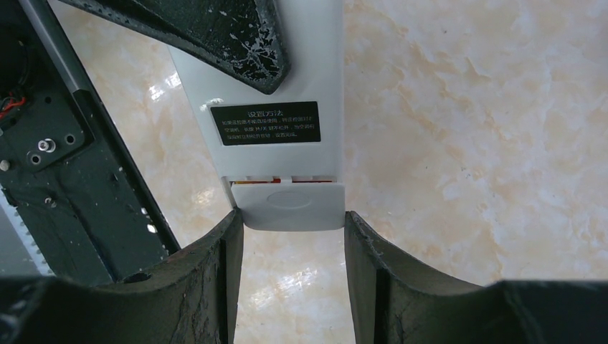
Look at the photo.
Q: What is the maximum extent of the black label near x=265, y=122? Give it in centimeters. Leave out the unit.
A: 3.7
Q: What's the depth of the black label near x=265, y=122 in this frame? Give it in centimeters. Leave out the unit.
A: 10.9
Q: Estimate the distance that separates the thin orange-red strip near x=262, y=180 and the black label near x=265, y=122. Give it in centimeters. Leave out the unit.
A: 3.0
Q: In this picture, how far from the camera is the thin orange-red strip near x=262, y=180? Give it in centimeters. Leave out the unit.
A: 13.0
